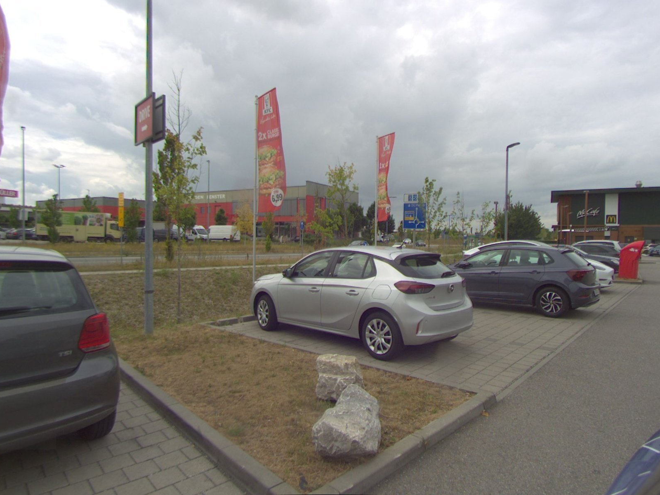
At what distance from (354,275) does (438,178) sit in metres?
17.0

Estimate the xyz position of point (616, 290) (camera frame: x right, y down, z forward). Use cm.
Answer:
(886, 127, 1277)

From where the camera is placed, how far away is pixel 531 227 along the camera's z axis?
174 ft

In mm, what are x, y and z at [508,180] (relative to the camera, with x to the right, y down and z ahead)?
(8361, -3015, 19247)

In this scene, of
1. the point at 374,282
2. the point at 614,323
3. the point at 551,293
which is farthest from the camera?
the point at 551,293

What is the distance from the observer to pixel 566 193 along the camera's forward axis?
65.6m

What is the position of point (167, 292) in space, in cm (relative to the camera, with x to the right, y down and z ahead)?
(-563, 151, 1413)

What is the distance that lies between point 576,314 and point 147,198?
8.52 m

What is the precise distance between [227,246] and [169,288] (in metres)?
33.2

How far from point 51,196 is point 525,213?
54.5 metres

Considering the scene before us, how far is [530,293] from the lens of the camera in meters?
8.77

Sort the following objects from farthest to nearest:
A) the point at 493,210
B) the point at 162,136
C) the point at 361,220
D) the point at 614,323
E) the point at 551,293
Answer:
the point at 361,220 > the point at 493,210 > the point at 551,293 > the point at 614,323 > the point at 162,136

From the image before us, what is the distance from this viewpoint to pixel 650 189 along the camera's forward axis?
2384 inches

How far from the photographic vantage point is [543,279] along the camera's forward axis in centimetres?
860

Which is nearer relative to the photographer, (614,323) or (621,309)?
(614,323)

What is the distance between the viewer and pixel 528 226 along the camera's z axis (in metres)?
53.9

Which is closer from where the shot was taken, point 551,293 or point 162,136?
point 162,136

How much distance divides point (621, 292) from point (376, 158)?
1146 cm

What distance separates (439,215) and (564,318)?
14.4m

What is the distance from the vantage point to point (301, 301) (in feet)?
21.2

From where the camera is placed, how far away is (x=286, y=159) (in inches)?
552

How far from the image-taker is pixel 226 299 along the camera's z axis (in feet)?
49.7

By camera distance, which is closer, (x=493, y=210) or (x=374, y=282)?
(x=374, y=282)
